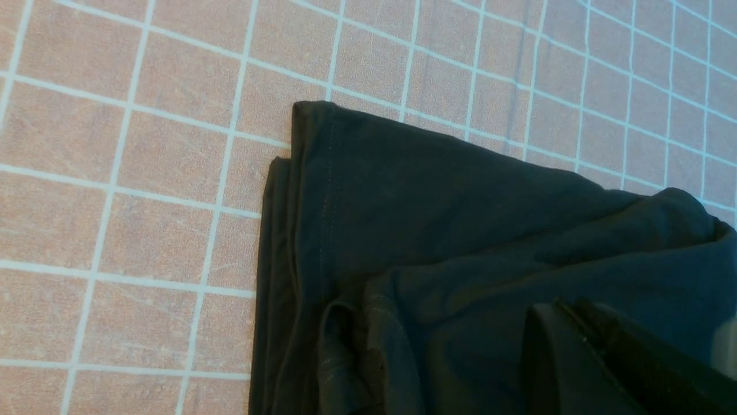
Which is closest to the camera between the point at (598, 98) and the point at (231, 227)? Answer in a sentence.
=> Of the point at (231, 227) and the point at (598, 98), the one nearer the lens is the point at (231, 227).
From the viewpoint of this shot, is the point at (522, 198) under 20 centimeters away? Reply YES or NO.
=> NO
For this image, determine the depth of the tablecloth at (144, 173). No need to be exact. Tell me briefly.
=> The tablecloth at (144, 173) is at a depth of 24 centimeters.
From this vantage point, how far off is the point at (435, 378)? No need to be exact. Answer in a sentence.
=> Along the camera's viewing axis, the point at (435, 378) is 29 centimeters out.
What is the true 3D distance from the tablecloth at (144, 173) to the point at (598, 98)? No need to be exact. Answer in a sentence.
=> The distance of the tablecloth at (144, 173) from the point at (598, 98) is about 32 centimeters.
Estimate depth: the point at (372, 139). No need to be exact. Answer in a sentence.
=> Along the camera's viewing axis, the point at (372, 139) is 29 centimeters out.
